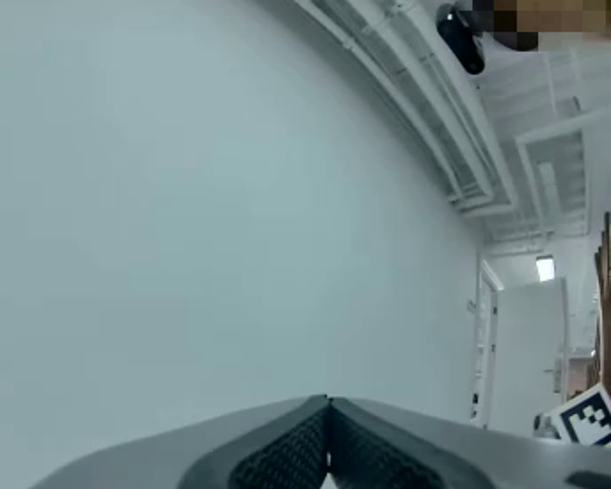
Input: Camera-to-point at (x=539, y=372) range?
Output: The distance from the camera to the point at (x=539, y=372) is 1.89 m.
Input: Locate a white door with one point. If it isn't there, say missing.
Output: (x=521, y=344)
